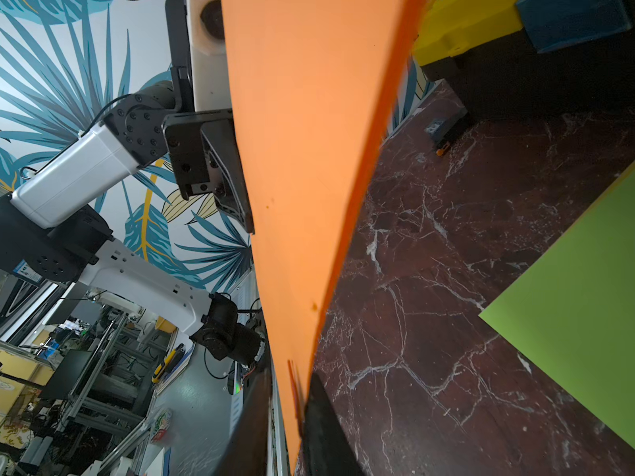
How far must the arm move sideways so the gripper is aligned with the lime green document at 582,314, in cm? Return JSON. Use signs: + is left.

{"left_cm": -24.5}

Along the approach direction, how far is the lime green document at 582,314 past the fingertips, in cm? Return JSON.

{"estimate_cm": 10.9}

